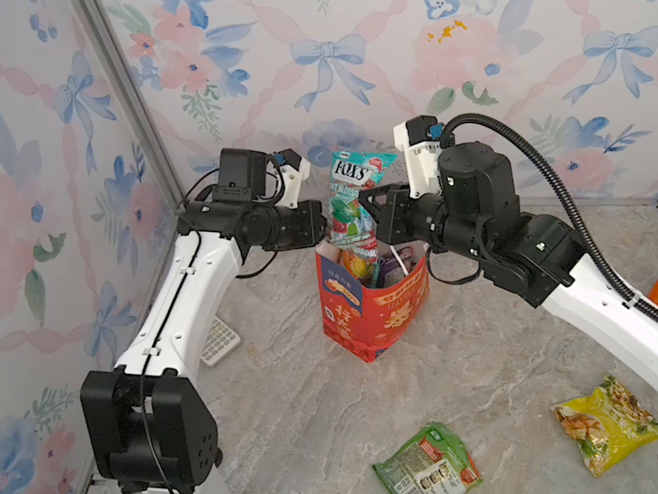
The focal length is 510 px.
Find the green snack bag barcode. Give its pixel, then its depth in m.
(431, 471), 0.829 m
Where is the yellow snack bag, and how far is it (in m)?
(607, 425), 0.854 m
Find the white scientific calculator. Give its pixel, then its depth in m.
(220, 340), 0.979 m
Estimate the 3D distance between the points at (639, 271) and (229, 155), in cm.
88.6
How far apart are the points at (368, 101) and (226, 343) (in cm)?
56.4
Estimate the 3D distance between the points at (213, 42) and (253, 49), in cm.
7.3
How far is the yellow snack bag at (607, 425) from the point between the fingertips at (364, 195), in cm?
56.7
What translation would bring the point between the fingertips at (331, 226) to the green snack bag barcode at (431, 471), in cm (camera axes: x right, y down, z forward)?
16.4, 39.8, -1.0
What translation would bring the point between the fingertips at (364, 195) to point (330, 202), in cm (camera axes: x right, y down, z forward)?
-5.3, 0.3, 5.8
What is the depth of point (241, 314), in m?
1.037
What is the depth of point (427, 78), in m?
1.028
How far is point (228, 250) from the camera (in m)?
0.564
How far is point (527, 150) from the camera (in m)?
0.468
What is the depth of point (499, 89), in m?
1.044
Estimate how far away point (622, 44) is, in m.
0.970
